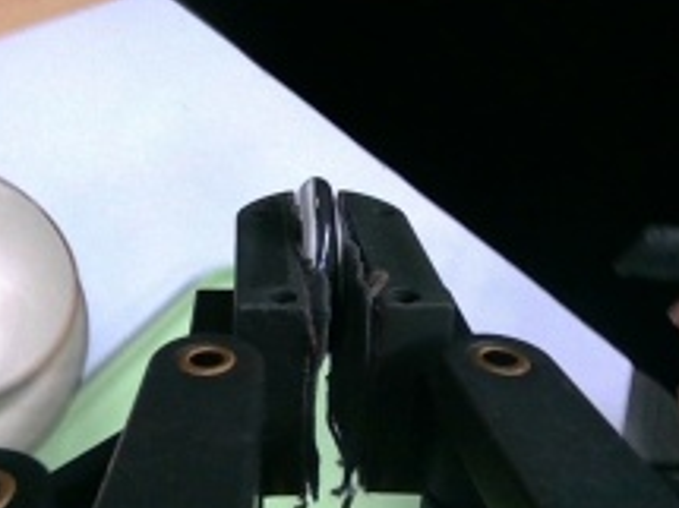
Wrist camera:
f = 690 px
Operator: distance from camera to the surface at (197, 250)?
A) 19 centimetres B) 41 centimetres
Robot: B
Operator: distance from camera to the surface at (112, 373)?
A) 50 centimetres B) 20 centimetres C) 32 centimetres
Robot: C
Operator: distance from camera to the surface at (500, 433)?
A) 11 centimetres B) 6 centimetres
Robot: B
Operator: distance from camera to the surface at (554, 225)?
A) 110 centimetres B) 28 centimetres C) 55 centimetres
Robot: A
